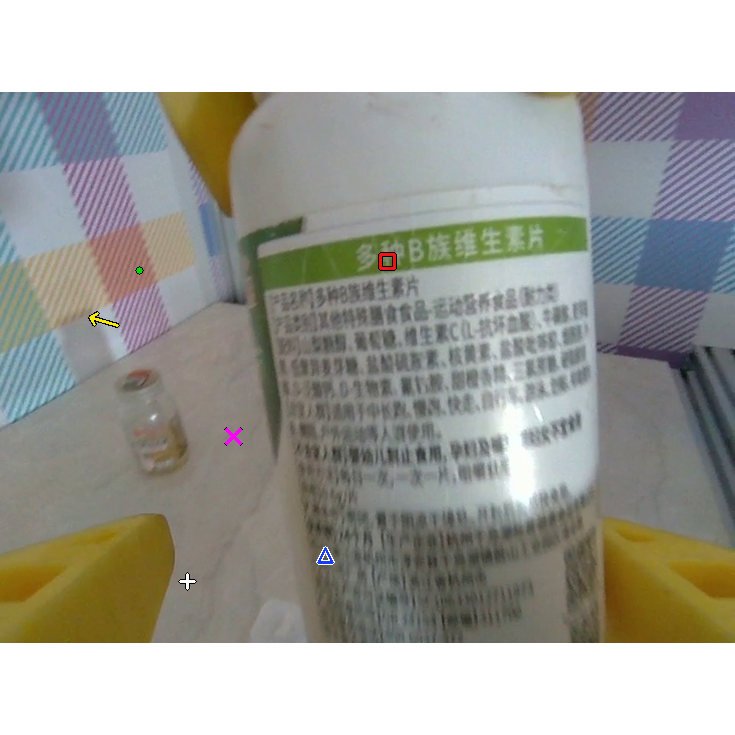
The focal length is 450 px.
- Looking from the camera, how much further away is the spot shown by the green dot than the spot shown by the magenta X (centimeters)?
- Roughly 17.6 cm.
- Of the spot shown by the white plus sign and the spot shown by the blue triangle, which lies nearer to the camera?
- The spot shown by the blue triangle.
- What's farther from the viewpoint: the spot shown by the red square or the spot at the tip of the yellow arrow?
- The spot at the tip of the yellow arrow.
